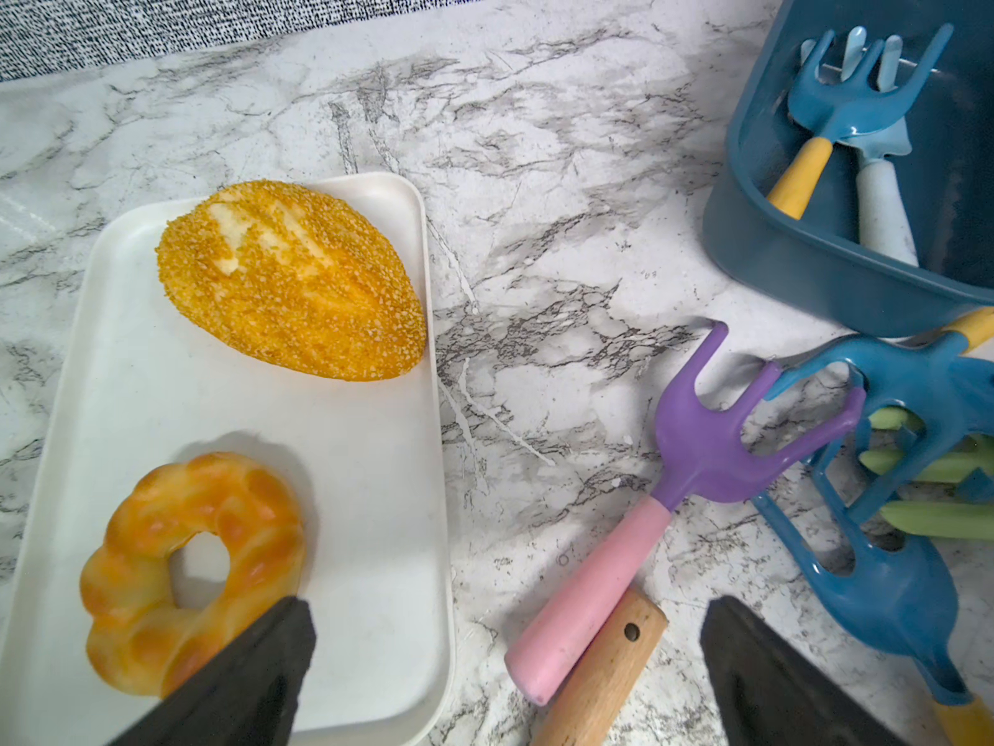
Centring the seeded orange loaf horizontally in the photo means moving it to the right.
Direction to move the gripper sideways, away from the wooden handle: left.
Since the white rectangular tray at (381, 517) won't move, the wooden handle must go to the left in the image to meet it.
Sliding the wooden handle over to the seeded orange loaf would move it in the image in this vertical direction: up.
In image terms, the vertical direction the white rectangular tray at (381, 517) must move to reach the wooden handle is down.
